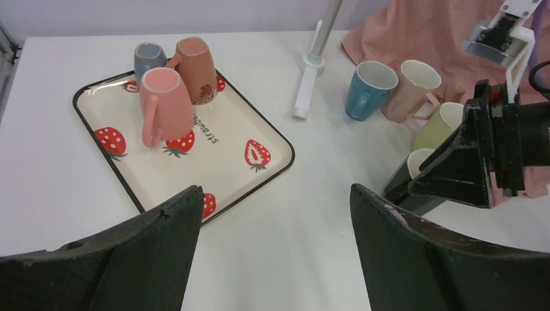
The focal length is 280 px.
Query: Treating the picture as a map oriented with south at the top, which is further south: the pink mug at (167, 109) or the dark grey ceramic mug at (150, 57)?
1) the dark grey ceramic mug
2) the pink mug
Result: 1
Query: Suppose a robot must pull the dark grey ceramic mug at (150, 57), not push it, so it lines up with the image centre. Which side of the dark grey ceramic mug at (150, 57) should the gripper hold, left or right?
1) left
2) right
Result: 2
